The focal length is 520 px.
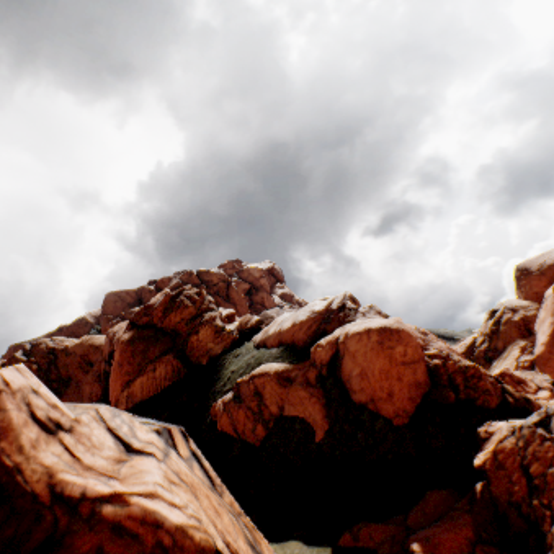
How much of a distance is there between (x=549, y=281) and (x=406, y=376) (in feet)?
155

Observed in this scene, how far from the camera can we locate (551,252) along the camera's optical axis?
70515mm

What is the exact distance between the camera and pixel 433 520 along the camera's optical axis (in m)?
23.4

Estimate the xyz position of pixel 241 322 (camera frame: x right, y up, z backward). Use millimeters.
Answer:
(-3611, -3916, -47597)

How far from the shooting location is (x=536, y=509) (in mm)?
21152

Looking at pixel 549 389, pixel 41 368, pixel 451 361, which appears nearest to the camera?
pixel 451 361

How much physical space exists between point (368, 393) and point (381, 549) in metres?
7.88

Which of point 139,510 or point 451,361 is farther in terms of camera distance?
point 451,361

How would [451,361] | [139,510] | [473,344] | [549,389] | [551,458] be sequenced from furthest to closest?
[473,344] > [549,389] > [451,361] > [551,458] > [139,510]

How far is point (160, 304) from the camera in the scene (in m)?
47.7

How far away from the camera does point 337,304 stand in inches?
1441

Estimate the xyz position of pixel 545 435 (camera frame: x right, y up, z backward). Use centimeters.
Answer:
(995, -586, -2235)

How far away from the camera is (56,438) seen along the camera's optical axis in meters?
10.9

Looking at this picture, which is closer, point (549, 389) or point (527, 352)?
point (549, 389)

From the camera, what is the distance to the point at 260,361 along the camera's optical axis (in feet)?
123

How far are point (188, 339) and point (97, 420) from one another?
32.5 metres

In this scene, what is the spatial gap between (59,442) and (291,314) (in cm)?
2910

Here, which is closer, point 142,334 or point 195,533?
point 195,533

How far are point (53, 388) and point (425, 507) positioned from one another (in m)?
46.5

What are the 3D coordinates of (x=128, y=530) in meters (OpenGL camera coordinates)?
(-2.75, -4.48, -9.65)

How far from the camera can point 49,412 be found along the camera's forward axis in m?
11.2

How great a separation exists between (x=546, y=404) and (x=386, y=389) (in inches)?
328

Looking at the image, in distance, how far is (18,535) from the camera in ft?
29.3
